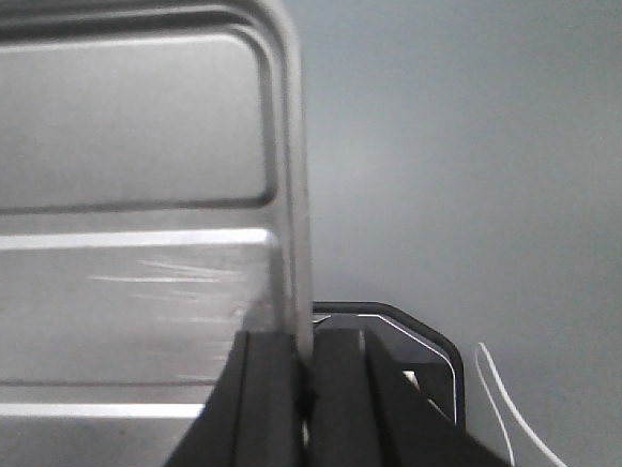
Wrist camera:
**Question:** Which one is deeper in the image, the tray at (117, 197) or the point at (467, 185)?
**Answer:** The point at (467, 185)

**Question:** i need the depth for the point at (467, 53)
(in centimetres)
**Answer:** 106 centimetres

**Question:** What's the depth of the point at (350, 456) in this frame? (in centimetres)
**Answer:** 8 centimetres

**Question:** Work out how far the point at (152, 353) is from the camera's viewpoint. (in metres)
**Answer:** 0.13 metres

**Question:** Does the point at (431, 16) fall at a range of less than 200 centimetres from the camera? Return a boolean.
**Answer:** True

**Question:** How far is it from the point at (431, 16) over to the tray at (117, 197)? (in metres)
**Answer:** 1.08 metres

